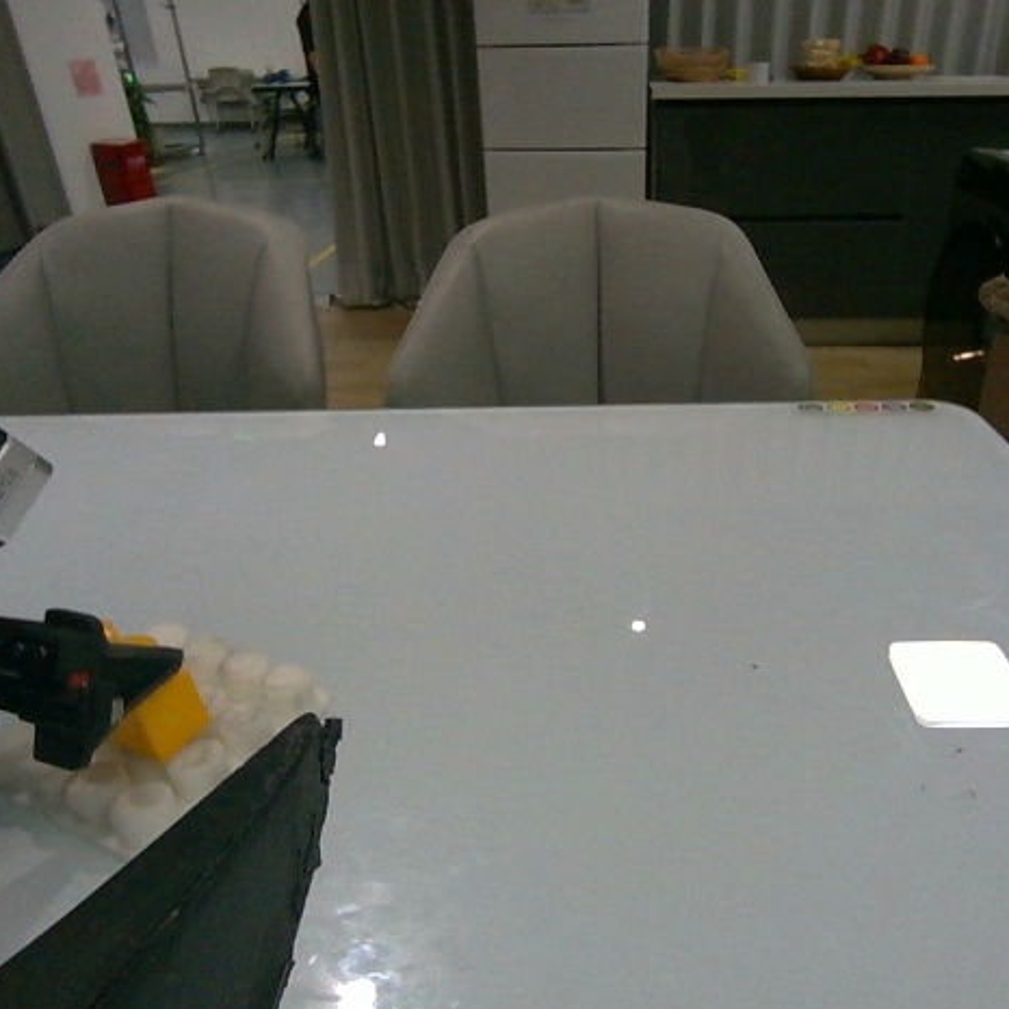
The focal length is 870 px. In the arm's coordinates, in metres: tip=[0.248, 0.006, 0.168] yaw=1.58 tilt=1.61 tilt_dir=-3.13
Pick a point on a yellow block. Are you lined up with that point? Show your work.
Yellow block: pixel (169, 719)
Going straight down, the gripper lands: below the image
Gap right in the image ≈ -0.217 m
Gap up in the image ≈ 0.248 m
Image right, in the arm's axes = (cos(yaw), sin(yaw)) = (cos(1.58), sin(1.58)) = (-0.009, 1.000)
Image up, in the arm's axes = (-sin(yaw), cos(yaw)) = (-1.000, -0.009)
Move = gap right × image right + gap up × image up = -0.217 × (-0.009, 1.000) + 0.248 × (-1.000, -0.009) = (-0.246, -0.219) m
New position = tip + move = (0.248, 0.006) + (-0.246, -0.219) = (0.002, -0.213) m
Length of the move = √((-0.246)² + (-0.219)²) = 0.329 m
Lined up (within 0.02 m)? 0.329 ≥ 0.02, so no
